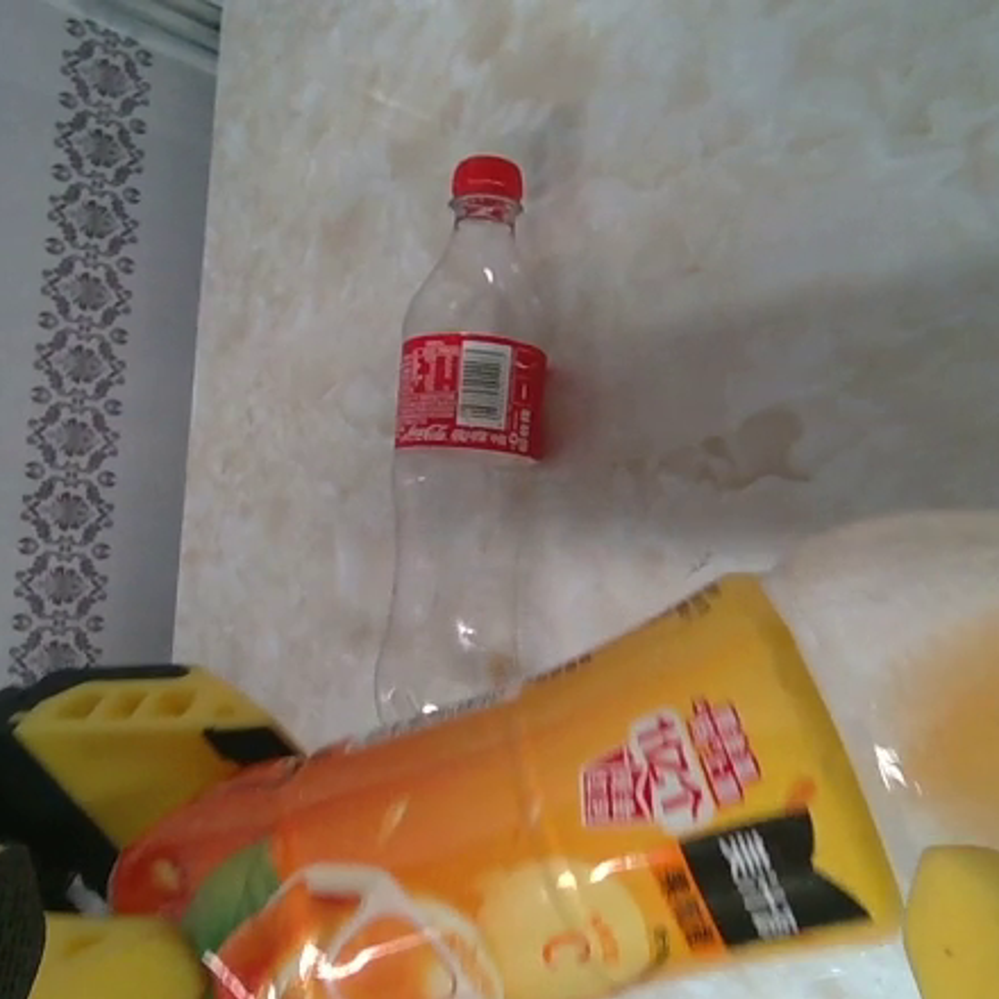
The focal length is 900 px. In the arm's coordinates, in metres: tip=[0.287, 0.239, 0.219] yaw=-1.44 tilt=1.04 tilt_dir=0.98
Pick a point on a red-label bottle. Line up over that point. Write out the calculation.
Red-label bottle: pixel (468, 432)
Going straight down, the gripper lands at: (747, 842)
Error right in the image ≈ -0.187 m
Error up in the image ≈ 0.120 m
Image right, in the arm's axes = (cos(yaw), sin(yaw)) = (cos(-1.44), sin(-1.44)) = (0.130, -0.991)
Image up, in the arm's axes = (-sin(yaw), cos(yaw)) = (0.991, 0.130)
Move = error right × image right + error up × image up = -0.187 × (0.130, -0.991) + 0.120 × (0.991, 0.130) = (0.095, 0.201) m
New position = tip + move = (0.287, 0.239) + (0.095, 0.201) = (0.382, 0.440) m
Length of the move = √(0.095² + 0.201²) = 0.222 m
Lined up before the move (within 0.02 m)? 0.222 ≥ 0.02, so no
